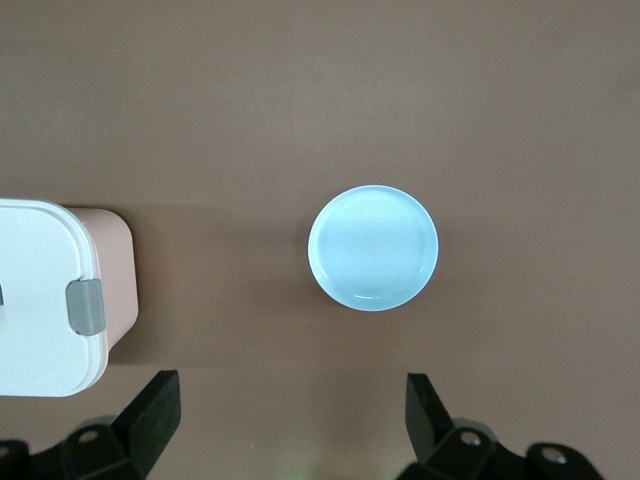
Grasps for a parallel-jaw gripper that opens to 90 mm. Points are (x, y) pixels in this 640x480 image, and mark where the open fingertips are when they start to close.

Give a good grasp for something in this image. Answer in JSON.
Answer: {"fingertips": [[374, 285], [374, 319]]}

